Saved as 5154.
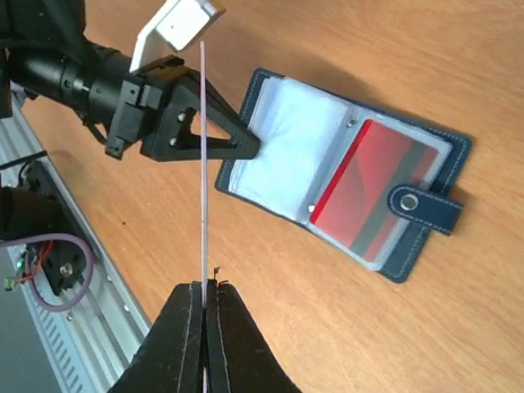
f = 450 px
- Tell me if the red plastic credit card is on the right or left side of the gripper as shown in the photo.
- right
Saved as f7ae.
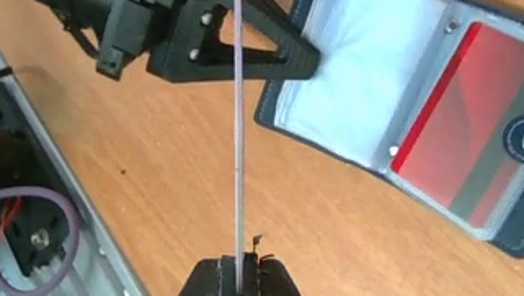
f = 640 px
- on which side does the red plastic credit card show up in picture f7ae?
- right
